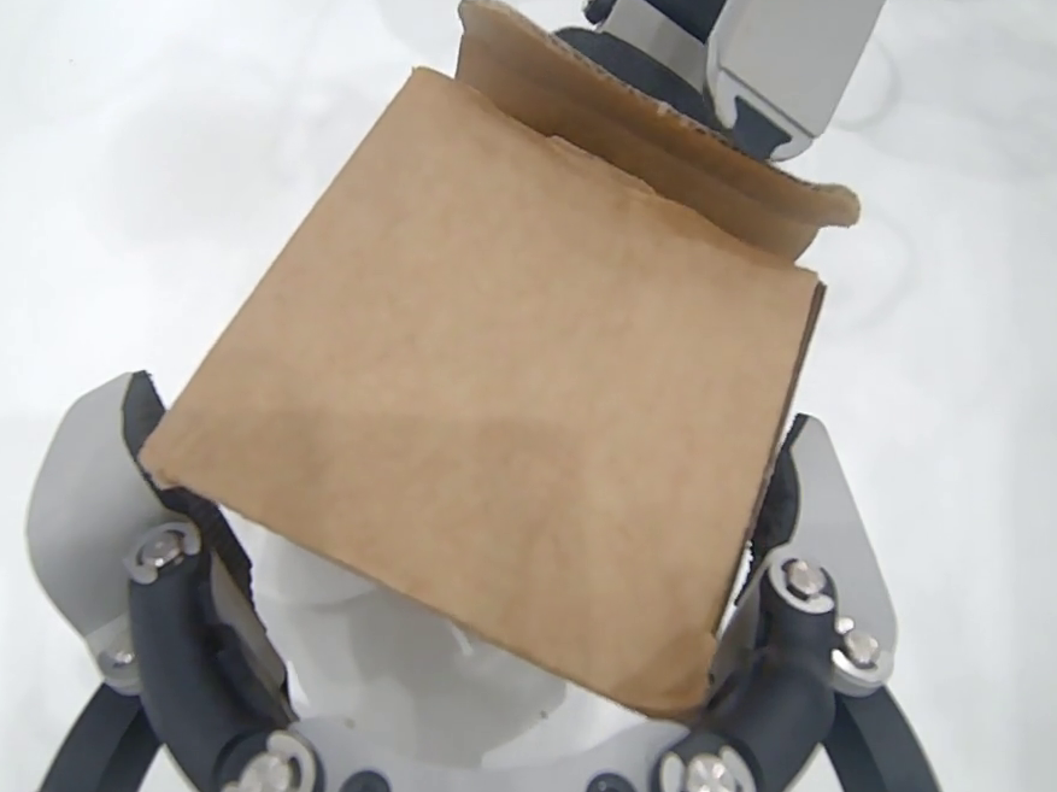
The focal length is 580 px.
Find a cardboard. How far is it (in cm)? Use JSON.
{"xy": [510, 377], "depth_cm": 8.1}
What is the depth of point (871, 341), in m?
0.198
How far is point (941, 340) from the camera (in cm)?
20.4
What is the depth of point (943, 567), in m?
0.174
